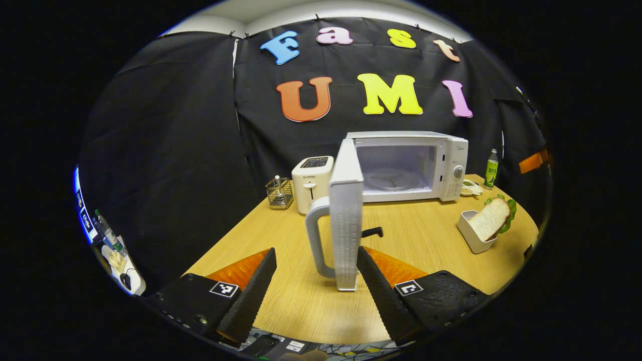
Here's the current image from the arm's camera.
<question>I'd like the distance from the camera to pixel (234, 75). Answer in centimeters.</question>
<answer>65.3 cm.</answer>
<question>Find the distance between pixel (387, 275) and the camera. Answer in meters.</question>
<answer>0.089 m.</answer>
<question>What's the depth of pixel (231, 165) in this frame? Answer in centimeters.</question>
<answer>74.1 cm.</answer>
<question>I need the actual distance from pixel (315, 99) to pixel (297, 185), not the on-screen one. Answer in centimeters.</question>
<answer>55.4 cm.</answer>
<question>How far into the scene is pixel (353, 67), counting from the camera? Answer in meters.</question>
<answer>0.624 m.</answer>
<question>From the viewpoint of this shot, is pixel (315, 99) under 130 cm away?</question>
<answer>Yes.</answer>
